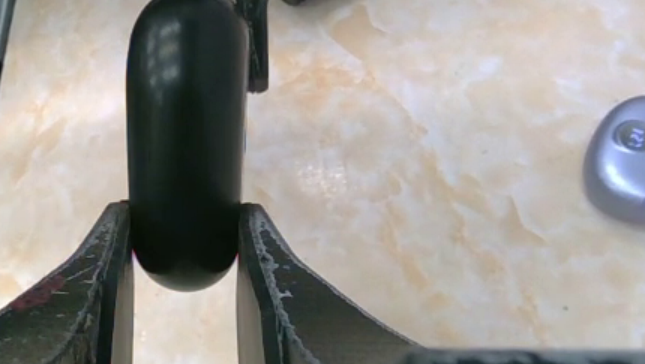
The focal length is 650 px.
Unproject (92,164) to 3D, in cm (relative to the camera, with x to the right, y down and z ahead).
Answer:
(-14.0, -1.0, 38.0)

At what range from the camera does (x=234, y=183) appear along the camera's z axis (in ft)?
0.428

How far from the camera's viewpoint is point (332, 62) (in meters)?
0.394

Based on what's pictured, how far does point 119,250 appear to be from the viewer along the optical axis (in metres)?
0.110

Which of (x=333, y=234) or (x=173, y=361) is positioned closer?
(x=173, y=361)

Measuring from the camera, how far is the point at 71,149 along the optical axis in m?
0.386

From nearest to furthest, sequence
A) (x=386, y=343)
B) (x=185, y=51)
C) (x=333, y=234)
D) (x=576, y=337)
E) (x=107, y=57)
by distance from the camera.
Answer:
(x=386, y=343)
(x=185, y=51)
(x=576, y=337)
(x=333, y=234)
(x=107, y=57)

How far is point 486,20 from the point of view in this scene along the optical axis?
1.301 feet

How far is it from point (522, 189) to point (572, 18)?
0.372 ft

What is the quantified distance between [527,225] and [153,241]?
251 mm

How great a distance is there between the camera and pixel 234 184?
0.131 metres

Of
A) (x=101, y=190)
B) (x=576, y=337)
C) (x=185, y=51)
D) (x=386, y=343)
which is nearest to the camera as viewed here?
(x=386, y=343)

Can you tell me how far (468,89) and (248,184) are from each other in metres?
0.134

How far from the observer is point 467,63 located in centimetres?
38.5

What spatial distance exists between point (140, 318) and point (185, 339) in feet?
0.090

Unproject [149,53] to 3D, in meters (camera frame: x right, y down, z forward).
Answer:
(-0.033, -0.024, 0.118)

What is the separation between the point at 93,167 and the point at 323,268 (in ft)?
0.501

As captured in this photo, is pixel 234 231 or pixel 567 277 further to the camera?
pixel 567 277

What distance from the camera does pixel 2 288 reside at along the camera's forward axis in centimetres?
35.0

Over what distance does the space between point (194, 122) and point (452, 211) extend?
0.245m

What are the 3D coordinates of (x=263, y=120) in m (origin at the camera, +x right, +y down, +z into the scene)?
(-0.036, -0.036, 0.382)

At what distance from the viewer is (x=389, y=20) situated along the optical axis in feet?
1.326
